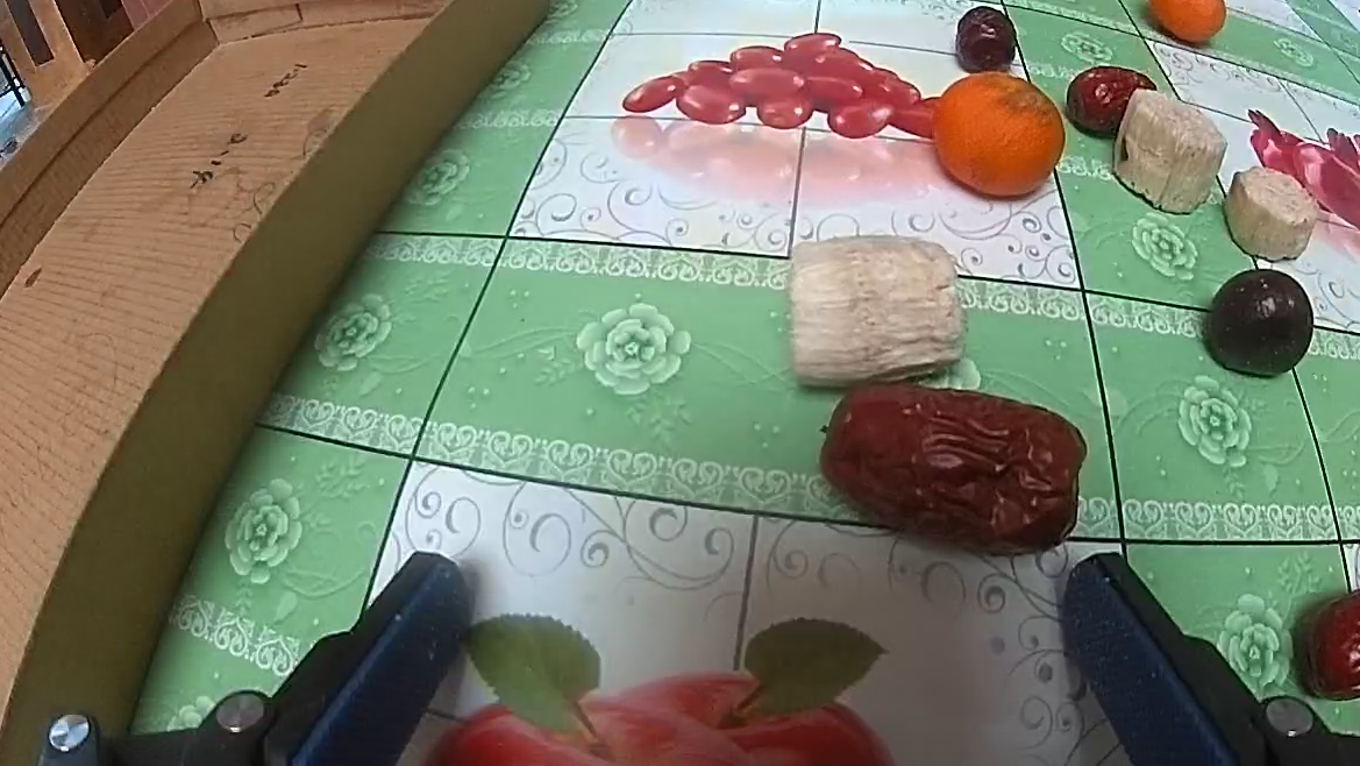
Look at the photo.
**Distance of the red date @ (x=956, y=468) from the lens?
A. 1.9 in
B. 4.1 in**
B

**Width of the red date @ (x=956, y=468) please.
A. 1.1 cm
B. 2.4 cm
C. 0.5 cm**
B

